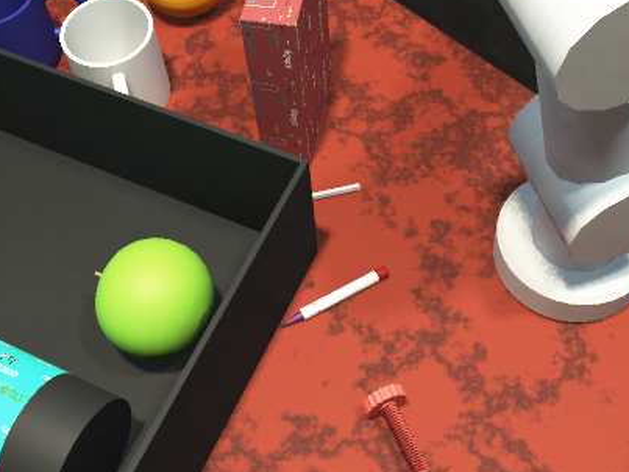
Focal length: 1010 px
(1) I want to know how far the box at 287,38 is from the camera. In centimeters, please. No need to be exact.
Solution: 65cm
(2) I want to know how far the mug at 114,39 is from the camera. In centimeters, please. No need to be exact.
Solution: 82cm
(3) I want to know how far point 108,332 is from the camera. In centimeters, please. No need to be exact.
Solution: 66cm
(4) I want to know how far point 495,136 is from the camera. In centimeters, please. No need to be exact.
Solution: 79cm
(5) I want to know how far point 46,149 is from the camera. In centimeters, please. No need to be exact.
Solution: 80cm
